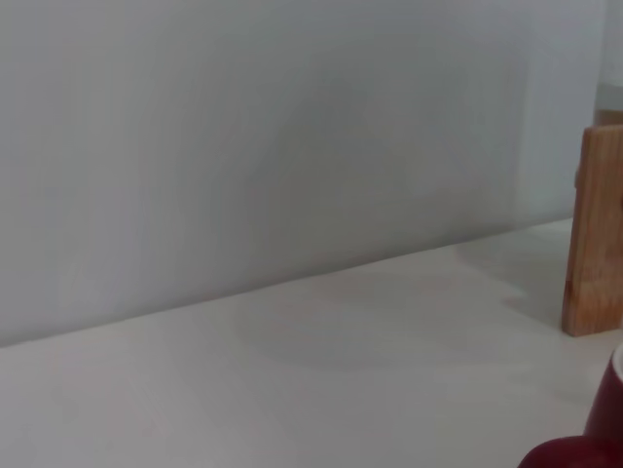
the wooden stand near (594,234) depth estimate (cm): 39.1
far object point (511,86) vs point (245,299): point (511,86)
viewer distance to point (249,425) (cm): 32.3
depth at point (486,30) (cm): 54.4
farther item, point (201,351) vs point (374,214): point (374,214)
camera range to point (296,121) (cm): 47.4
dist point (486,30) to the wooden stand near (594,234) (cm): 24.2
